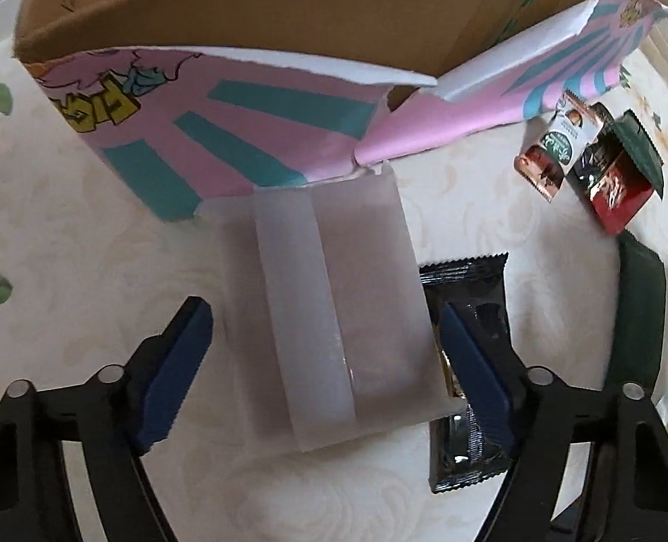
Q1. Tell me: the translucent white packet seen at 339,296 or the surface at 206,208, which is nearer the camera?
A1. the translucent white packet seen at 339,296

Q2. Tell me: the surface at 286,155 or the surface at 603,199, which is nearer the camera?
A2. the surface at 286,155

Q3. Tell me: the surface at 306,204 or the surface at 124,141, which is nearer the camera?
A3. the surface at 124,141

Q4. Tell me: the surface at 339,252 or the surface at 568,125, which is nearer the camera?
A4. the surface at 339,252

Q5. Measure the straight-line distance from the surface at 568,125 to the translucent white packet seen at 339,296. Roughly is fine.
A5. 15 cm

